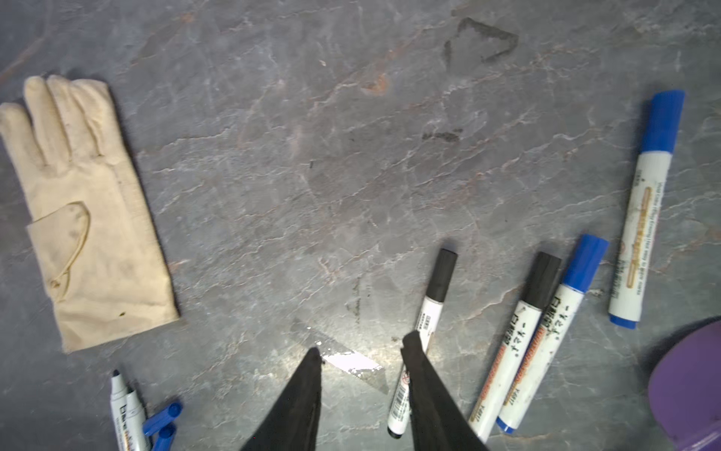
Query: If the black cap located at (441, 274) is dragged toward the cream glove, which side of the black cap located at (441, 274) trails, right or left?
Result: Right.
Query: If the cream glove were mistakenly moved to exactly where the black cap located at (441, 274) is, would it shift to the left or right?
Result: Right.
